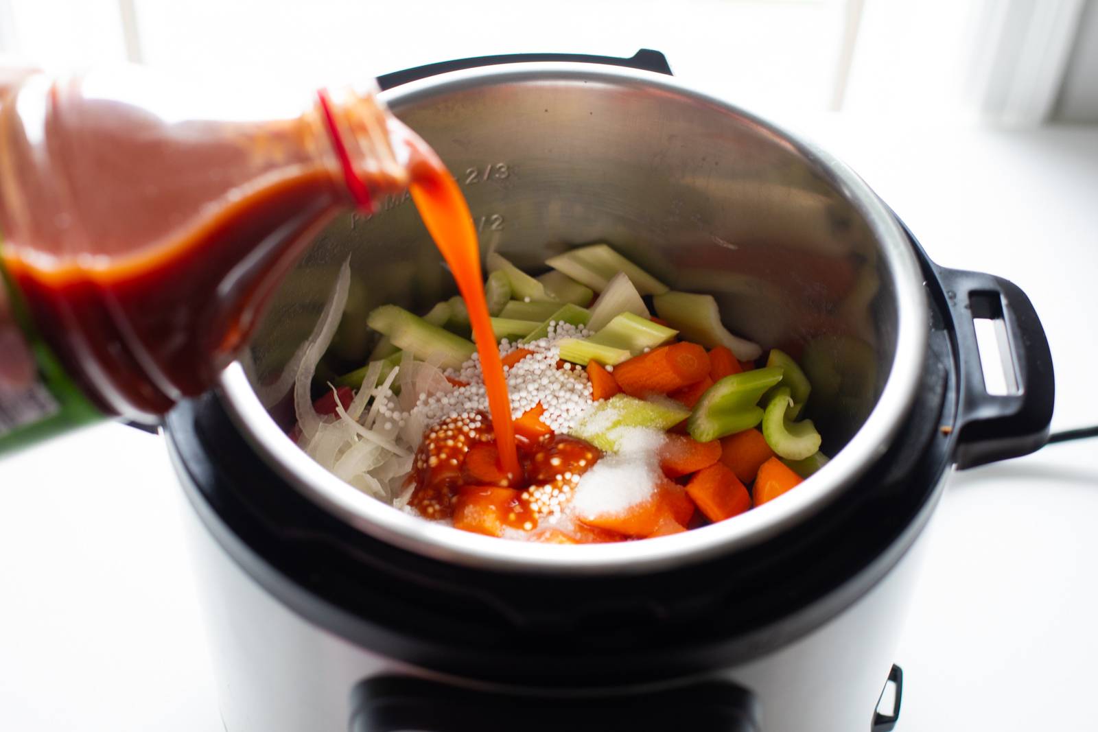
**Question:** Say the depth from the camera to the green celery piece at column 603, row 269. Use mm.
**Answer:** 578

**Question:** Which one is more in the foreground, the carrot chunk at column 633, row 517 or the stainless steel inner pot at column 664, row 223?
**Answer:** carrot chunk

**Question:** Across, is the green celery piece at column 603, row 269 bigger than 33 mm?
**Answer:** nope

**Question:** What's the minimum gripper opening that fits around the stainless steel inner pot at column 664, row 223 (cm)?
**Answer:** 21.9

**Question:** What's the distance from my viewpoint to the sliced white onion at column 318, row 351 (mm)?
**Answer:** 538

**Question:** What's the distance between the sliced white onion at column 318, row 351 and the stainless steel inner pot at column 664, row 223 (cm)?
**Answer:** 13.4

